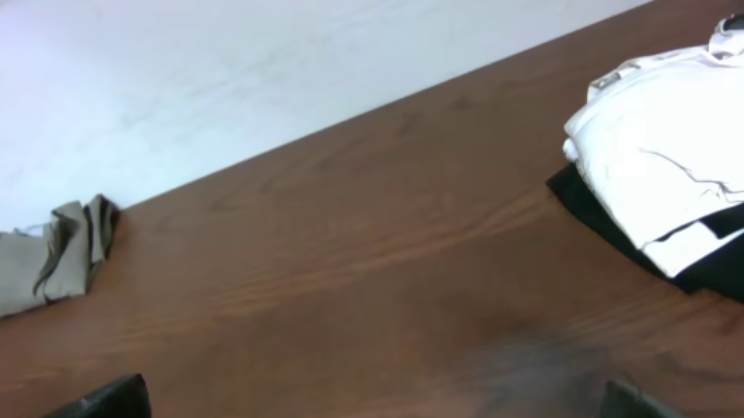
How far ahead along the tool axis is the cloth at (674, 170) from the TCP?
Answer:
0.261 m
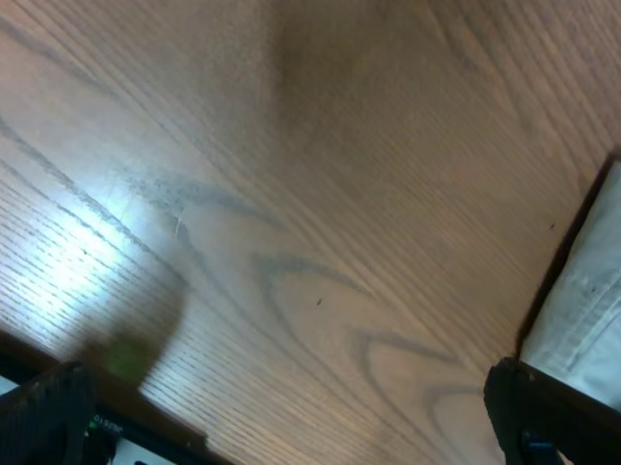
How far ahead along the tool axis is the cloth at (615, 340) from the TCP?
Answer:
0.200 m
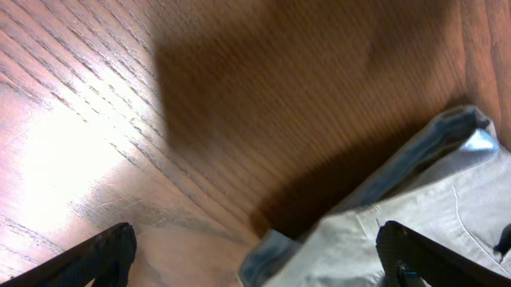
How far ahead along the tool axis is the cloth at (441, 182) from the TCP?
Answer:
0.089 m
